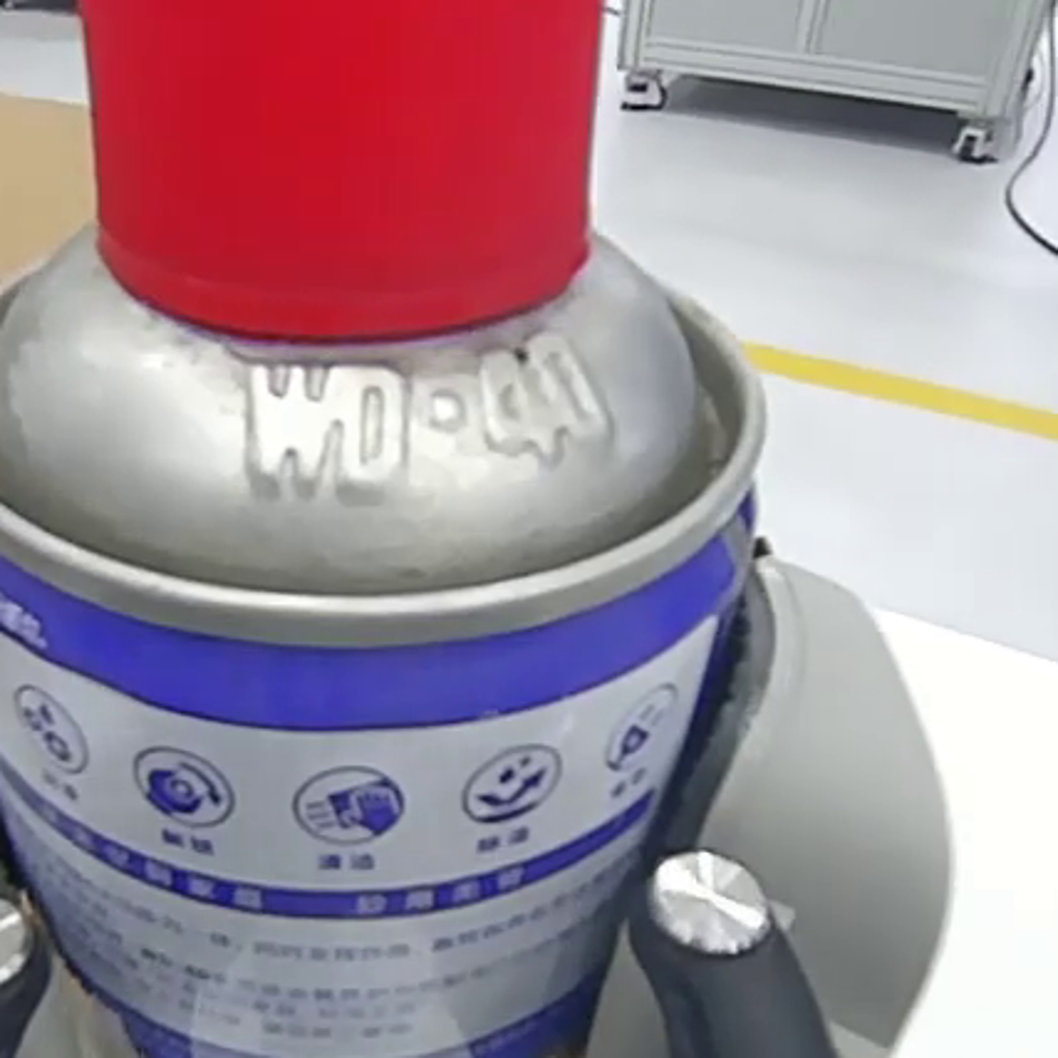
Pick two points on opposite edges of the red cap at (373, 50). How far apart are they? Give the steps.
Real size ≈ 3.0 cm
Endpoints: (87, 50), (598, 50)
Size in pixels = 598 − 87 = 511 px
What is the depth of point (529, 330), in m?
0.074
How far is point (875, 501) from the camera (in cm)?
165.4
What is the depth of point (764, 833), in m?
0.089
